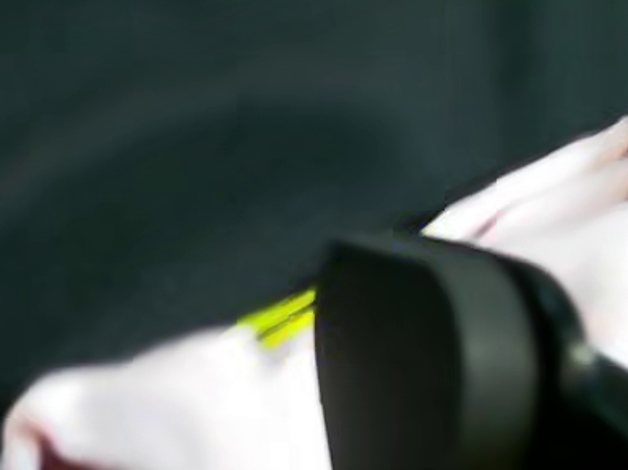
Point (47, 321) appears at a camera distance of 0.179 m.
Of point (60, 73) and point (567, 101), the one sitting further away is point (567, 101).
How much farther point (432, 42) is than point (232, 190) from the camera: 0.043 m.
